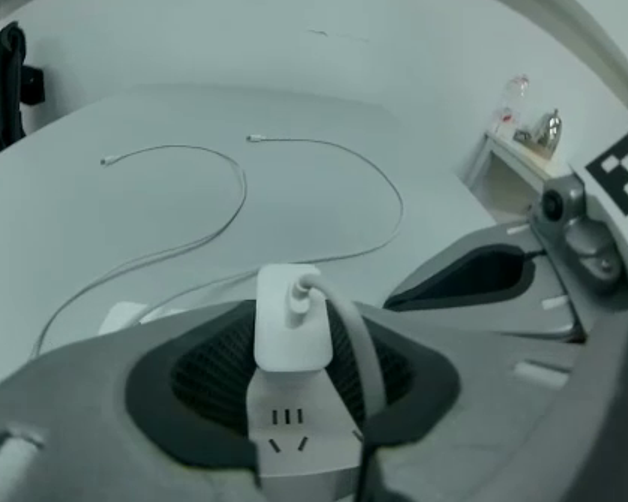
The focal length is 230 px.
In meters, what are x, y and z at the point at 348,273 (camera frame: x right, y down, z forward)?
(0.033, 0.022, 0.219)

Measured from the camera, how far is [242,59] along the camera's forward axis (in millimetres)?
660

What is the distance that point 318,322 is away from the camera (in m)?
0.113

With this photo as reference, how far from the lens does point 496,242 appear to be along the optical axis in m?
0.128

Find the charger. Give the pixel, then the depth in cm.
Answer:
(293, 328), 11.0 cm

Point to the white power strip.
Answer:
[288,444]

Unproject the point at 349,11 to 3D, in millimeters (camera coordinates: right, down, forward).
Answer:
(162, -850, 532)

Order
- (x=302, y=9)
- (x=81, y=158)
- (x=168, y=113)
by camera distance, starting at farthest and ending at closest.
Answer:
1. (x=302, y=9)
2. (x=168, y=113)
3. (x=81, y=158)

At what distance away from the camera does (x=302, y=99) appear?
658mm

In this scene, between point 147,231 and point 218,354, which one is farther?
point 147,231

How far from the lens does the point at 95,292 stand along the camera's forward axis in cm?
14.2

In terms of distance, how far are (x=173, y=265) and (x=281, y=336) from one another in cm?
13.2

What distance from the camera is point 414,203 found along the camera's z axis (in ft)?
1.057

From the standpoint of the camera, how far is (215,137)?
1.180 feet

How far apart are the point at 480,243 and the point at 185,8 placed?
116.4 centimetres

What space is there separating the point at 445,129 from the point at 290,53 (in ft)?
2.528

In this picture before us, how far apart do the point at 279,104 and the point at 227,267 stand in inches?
23.04

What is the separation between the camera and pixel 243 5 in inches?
19.58

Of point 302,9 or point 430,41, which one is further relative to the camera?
point 430,41
